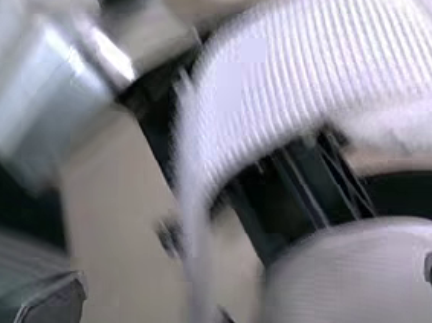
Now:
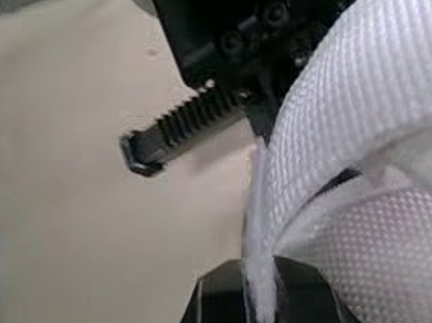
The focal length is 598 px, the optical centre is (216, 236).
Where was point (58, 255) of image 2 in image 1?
out of view
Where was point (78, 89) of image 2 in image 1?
[140, 190]
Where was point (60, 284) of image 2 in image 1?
out of view
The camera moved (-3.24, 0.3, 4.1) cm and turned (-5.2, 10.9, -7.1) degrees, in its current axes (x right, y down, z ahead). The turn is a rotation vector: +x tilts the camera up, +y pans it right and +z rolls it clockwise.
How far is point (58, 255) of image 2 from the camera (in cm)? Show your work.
In image 1: out of view, so can't triangulate
Depth ≈ 21.6 cm
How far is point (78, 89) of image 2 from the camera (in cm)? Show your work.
In image 1: (140, 190)
Lens distortion: small
Corrected for the turn = (140, 190) rotated by (5.2, -10.9, 7.1) degrees = (29, 115)
Shift in x = 29 − 78 = -49 px
Pixels from centre = 29 − 216 = -187 px
Depth = (focal length × move right − pixels from centre × move ahead) ÷ shift = (598 × (-3.24) − (-187) × 4.1) ÷ (-49) = (-1937.52 − (-766.7)) ÷ (-49) = -1170.82 ÷ (-49) = 23.9 cm
